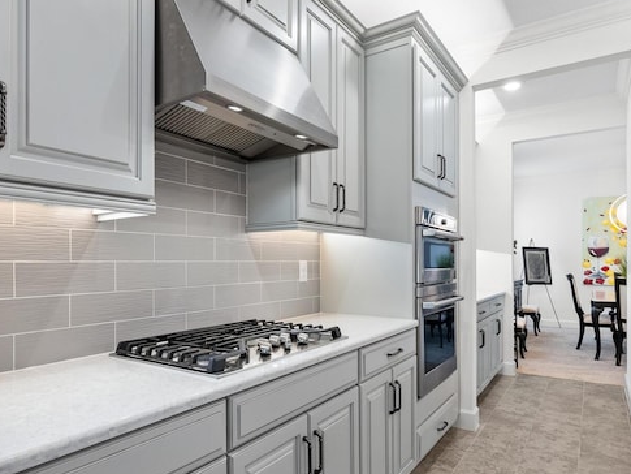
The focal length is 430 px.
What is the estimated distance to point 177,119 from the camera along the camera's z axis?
1.61 meters

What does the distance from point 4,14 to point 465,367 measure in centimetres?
327

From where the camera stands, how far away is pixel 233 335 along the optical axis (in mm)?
1724

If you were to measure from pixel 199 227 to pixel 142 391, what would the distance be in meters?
0.97

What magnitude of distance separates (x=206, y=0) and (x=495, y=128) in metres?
4.46

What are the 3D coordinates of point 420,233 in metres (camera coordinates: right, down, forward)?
(0.60, -0.01, 2.52)

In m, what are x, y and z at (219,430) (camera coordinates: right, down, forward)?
(-0.26, 0.52, 1.14)

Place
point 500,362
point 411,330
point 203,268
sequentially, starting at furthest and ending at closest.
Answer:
1. point 500,362
2. point 411,330
3. point 203,268

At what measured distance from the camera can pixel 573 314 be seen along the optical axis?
7933 mm

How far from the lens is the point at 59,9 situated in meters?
1.12

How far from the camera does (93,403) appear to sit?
1.00 m

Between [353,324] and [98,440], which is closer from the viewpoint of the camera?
[98,440]

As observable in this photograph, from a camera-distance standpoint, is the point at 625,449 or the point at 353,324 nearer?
the point at 353,324

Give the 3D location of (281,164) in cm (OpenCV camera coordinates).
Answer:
(-17, -34, 211)

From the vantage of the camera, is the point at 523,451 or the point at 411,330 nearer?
the point at 411,330

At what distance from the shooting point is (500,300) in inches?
182

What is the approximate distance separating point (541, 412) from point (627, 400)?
83 cm

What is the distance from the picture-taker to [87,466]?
833 millimetres

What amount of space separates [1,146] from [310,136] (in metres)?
1.09

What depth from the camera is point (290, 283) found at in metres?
2.50

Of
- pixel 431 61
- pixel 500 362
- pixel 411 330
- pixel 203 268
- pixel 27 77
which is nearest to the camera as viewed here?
pixel 27 77

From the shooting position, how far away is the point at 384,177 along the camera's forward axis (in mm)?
2597

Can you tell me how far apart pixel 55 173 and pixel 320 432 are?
1200 millimetres
